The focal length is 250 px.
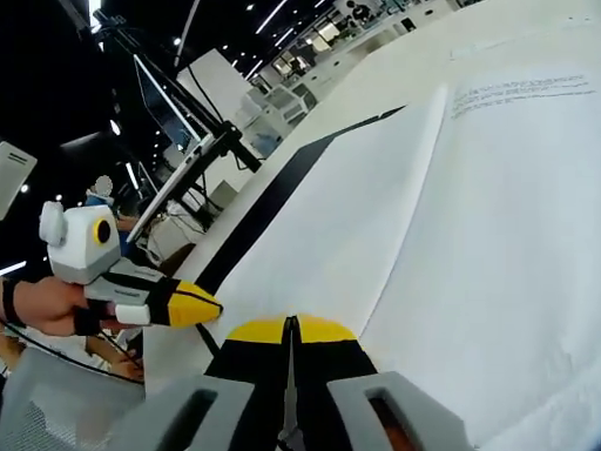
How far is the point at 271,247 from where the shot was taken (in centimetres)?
23.6

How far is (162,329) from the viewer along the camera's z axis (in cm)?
30.0

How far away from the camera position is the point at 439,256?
10.0 centimetres

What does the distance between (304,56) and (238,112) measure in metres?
1.87

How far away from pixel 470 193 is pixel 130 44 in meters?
0.77

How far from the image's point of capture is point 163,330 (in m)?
0.29

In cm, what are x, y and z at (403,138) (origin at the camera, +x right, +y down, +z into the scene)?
(9.2, -7.6, 19.7)

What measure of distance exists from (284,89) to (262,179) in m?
2.85

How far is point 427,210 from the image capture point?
0.12m

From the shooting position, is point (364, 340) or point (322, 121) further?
point (322, 121)

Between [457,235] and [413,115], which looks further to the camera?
[413,115]

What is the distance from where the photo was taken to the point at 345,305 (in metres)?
0.12

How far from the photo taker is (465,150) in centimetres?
12.6

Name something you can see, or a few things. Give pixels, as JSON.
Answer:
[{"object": "paper", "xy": [513, 215]}]

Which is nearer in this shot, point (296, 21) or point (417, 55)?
point (417, 55)

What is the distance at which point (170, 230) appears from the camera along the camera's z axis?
157.1cm

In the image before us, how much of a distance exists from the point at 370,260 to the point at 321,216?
0.277 ft

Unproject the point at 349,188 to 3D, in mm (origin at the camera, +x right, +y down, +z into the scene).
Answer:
(42, -32, 210)
